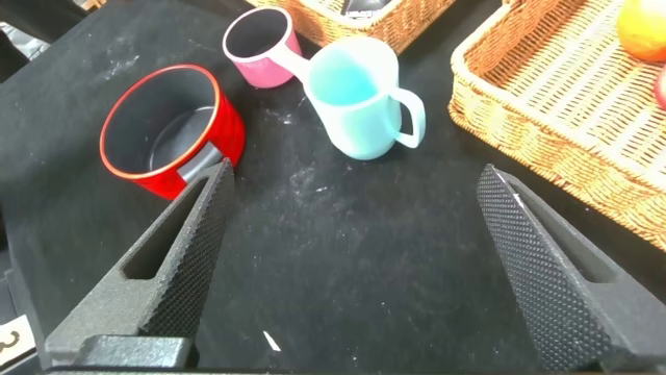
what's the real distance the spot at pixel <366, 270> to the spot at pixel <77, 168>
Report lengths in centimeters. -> 42 centimeters
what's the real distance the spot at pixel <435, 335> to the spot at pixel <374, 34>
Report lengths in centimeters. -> 29 centimeters
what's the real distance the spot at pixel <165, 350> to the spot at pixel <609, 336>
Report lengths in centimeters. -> 9 centimeters
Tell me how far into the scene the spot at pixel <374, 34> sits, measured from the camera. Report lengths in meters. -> 0.35 meters
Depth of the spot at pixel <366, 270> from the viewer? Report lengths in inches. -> 12 inches
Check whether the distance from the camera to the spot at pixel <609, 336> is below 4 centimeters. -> nope
